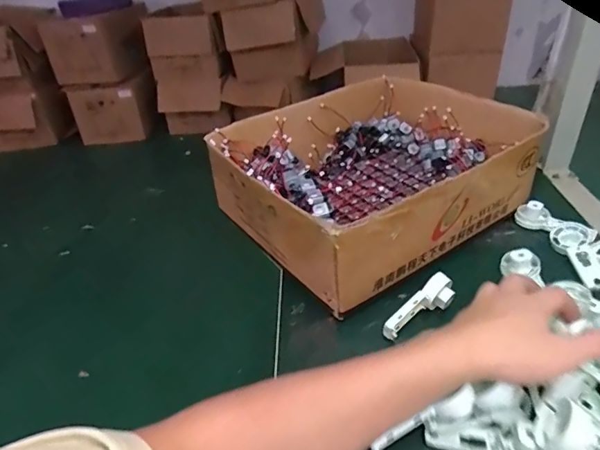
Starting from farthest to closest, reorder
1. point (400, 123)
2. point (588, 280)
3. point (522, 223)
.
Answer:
point (400, 123), point (522, 223), point (588, 280)

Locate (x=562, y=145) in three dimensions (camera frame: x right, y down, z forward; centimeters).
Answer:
(39.8, -12.0, 67.2)

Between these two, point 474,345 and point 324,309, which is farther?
point 324,309

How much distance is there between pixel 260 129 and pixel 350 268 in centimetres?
30.9

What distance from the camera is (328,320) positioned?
18.72 inches

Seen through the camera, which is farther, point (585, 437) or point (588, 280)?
point (588, 280)

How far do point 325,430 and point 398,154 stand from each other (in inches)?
20.05

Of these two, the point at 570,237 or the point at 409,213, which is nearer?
the point at 409,213

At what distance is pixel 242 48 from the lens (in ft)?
8.968

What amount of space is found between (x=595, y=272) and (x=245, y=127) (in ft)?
1.533

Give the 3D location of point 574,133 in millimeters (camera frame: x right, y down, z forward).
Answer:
(409, -137, 661)

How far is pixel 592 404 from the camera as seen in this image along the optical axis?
0.375 metres

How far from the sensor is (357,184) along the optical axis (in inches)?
25.70

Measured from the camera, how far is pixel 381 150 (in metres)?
0.723

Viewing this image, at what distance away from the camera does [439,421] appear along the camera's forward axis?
1.141ft

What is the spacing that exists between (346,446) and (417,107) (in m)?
0.532

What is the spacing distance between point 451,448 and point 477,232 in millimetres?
275

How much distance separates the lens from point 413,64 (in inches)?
98.83

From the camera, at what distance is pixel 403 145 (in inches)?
27.81

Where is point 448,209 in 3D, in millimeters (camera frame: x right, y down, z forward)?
(162, -17, 484)

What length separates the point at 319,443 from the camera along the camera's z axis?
0.986ft

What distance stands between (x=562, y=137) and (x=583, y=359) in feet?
1.482

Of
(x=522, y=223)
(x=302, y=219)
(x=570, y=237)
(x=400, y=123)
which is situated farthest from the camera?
(x=400, y=123)
